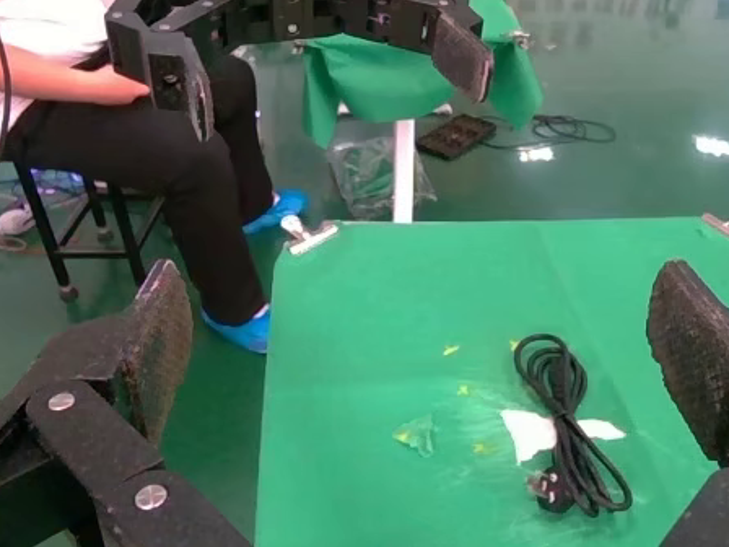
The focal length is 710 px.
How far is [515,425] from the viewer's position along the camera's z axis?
0.651 m

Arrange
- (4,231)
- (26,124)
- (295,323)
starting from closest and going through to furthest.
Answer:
(295,323), (26,124), (4,231)

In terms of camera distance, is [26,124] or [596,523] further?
[26,124]

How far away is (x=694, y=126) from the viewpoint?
259.8 cm

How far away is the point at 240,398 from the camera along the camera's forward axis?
1601mm

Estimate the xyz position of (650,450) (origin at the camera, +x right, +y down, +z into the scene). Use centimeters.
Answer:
(25.0, 15.4, 62.5)

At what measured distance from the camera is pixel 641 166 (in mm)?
2380

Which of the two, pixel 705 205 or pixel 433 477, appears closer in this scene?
pixel 433 477

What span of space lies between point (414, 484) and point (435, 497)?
2.1cm

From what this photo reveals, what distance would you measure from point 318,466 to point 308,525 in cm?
5.5

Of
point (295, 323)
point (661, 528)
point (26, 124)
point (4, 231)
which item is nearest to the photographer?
point (661, 528)

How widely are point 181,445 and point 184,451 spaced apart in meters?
0.020

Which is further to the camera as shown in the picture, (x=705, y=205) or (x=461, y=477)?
(x=705, y=205)

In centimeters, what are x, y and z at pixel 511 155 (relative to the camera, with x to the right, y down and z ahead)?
(51.7, -41.6, 247.2)

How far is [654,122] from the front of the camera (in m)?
2.624

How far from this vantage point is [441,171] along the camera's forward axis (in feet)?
7.850

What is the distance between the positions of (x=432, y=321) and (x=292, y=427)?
19.7 centimetres

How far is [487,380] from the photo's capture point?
2.291 ft

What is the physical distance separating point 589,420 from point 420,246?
31.1cm

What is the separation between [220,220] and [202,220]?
0.035 m

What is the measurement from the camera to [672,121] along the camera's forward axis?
2618 millimetres

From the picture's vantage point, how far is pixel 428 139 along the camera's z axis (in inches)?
102.07

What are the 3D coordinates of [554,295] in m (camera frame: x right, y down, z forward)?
(0.213, 0.024, 0.800)
